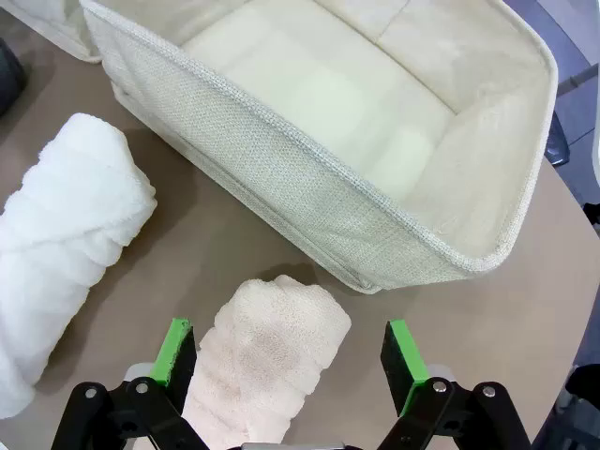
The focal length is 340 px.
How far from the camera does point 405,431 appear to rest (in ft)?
0.241

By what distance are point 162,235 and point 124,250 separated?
0.032 metres

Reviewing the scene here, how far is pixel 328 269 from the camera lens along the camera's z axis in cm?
24.6

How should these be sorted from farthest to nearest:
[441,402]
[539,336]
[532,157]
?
[539,336] > [532,157] > [441,402]

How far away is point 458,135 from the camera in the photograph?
0.262 metres

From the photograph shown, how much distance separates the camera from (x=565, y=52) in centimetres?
139.4

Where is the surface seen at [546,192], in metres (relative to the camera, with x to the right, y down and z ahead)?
(0.279, -0.045, 0.317)

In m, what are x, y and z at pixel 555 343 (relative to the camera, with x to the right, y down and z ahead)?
(0.293, 0.128, 0.300)

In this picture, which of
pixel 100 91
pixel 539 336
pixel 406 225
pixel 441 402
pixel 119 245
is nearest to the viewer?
pixel 441 402

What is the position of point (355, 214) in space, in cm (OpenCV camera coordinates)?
(2.5, -0.8, 15.3)

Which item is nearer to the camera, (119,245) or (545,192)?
(119,245)

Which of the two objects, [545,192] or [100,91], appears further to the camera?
[545,192]

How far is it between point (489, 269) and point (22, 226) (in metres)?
0.237

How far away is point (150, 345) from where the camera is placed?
221 millimetres

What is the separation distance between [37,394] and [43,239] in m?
0.155

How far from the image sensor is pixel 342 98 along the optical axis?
0.272m

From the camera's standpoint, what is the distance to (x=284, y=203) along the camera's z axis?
184 millimetres

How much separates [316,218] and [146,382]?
0.379 feet

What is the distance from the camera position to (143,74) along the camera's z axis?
15.0cm

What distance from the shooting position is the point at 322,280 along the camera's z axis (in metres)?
0.252

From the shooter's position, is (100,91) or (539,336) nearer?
(100,91)

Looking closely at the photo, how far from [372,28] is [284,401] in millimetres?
316

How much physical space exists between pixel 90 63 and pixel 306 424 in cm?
35.3
